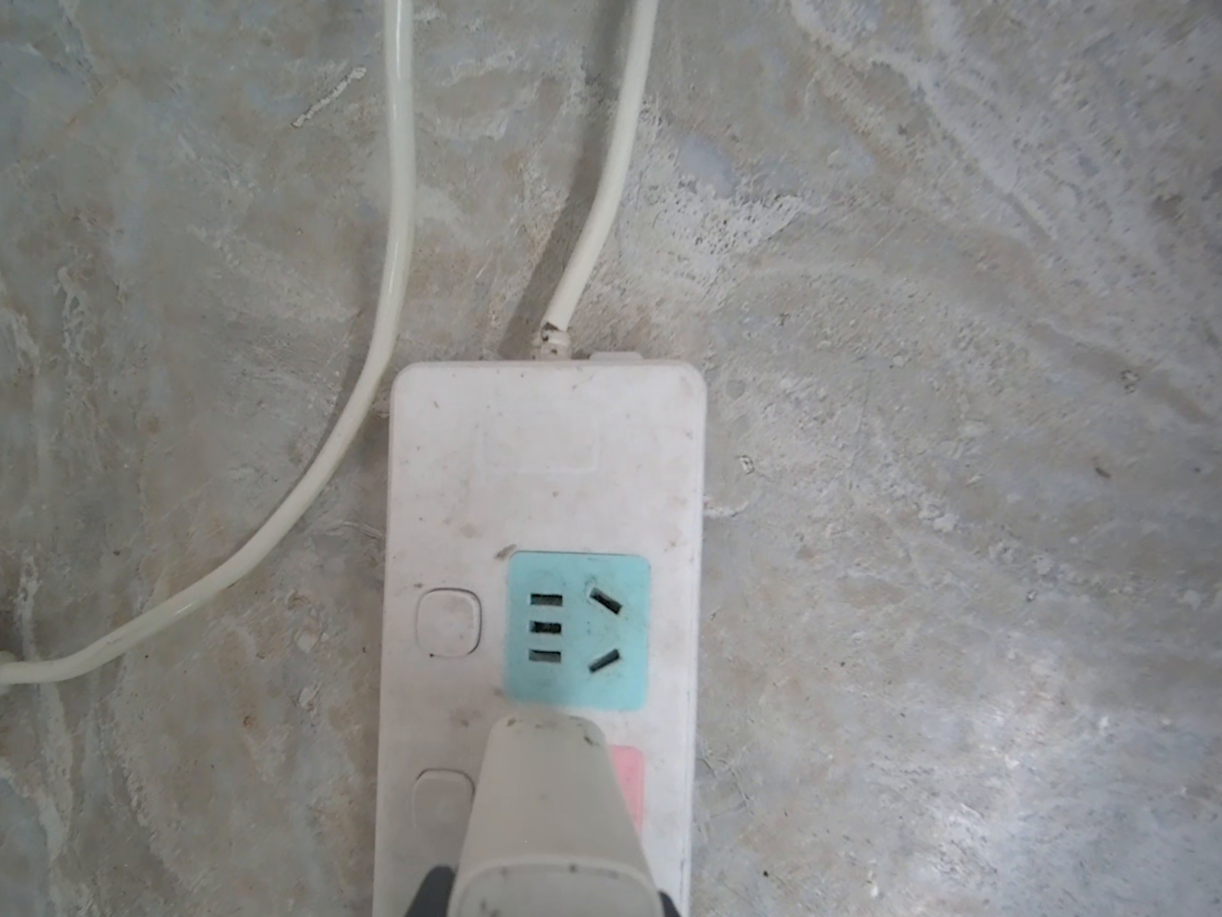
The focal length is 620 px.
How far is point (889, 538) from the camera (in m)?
0.165
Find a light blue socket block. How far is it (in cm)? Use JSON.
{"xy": [564, 589], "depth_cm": 14.9}
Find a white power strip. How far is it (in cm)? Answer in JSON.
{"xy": [545, 458], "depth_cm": 15.1}
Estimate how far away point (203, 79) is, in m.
0.197
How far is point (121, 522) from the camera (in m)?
0.197
